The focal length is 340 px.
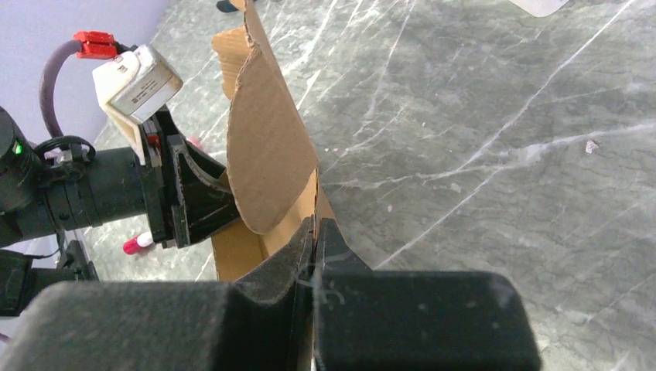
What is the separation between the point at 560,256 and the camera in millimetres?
203

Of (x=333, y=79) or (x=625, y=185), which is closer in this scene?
(x=625, y=185)

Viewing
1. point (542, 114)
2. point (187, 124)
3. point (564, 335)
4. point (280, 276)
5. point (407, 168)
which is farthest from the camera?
point (187, 124)

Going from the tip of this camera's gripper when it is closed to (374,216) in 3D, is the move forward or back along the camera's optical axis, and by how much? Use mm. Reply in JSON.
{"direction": "forward", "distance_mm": 133}

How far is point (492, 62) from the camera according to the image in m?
0.26

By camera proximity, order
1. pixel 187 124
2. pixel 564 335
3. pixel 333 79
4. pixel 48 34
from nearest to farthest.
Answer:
pixel 564 335 < pixel 333 79 < pixel 187 124 < pixel 48 34

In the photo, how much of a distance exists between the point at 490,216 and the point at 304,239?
0.550 ft

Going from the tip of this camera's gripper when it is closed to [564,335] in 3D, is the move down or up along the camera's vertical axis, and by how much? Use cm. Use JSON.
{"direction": "down", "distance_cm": 6.9}

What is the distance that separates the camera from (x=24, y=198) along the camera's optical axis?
0.20m

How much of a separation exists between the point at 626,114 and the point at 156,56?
295mm

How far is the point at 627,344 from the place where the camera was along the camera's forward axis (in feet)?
0.58

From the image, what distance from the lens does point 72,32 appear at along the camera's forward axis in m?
0.61

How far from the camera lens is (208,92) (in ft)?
1.61

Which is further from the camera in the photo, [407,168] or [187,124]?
[187,124]

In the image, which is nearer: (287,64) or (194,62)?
(287,64)

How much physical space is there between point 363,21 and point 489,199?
230 millimetres

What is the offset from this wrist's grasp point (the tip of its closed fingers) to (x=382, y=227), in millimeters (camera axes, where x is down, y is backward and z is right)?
(17, -126, 45)

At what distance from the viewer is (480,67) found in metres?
0.27

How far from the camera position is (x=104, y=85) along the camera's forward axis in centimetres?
20.7

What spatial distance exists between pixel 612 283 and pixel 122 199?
1.066ft

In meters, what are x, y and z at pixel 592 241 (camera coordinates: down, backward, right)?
(0.034, -0.197, 0.153)

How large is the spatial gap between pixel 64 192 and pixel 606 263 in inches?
13.71

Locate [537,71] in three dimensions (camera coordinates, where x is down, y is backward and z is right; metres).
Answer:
(-0.081, -0.240, 0.147)

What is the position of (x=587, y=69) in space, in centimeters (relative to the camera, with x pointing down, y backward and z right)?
(-7.6, -22.3, 17.0)

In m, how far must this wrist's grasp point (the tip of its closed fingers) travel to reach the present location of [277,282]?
0.07

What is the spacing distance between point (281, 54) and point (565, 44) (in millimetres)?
299

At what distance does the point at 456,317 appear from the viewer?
31 millimetres
